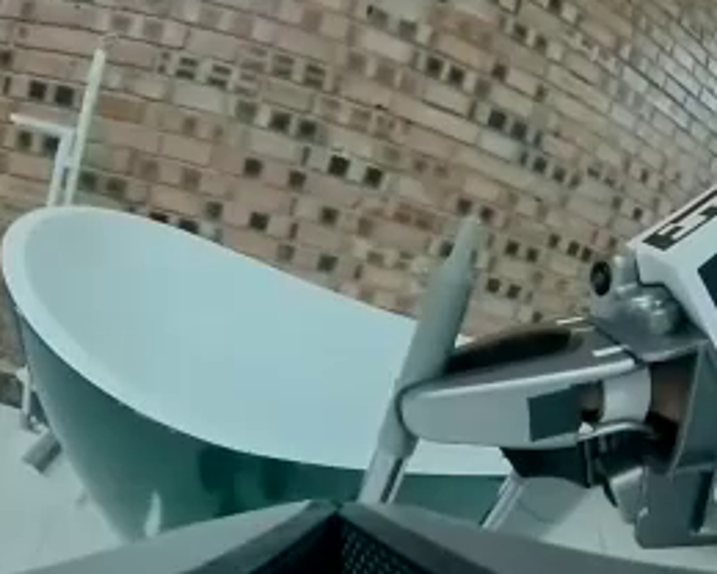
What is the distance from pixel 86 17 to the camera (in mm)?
730

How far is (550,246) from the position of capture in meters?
1.204

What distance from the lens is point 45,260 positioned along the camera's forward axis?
501 mm

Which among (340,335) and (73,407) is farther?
(340,335)

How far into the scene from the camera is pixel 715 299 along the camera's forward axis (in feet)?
0.437

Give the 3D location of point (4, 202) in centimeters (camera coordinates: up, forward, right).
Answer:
(21.3, 81.1, -85.8)

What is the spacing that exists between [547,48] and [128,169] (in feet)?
3.639

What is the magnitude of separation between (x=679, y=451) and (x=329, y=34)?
0.995 m

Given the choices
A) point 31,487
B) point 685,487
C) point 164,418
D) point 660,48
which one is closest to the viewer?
point 685,487

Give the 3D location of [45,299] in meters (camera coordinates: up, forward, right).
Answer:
(-0.014, 0.451, -0.398)

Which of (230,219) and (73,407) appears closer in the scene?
(73,407)

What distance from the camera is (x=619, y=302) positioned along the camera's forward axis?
187 mm

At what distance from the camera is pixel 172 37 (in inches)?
31.36

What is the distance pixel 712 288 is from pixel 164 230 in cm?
92.4

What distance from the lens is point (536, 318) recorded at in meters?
1.284

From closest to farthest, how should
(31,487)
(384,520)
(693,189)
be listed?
(384,520), (31,487), (693,189)

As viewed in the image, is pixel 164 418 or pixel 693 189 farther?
pixel 693 189

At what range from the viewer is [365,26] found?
885 mm

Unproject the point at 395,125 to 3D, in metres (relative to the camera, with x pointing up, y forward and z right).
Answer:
(0.393, 0.983, 0.093)

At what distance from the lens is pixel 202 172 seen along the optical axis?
916mm

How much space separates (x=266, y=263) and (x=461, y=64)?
2.290ft

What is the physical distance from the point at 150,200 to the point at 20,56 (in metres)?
0.469

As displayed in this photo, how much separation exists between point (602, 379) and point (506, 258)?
1074mm
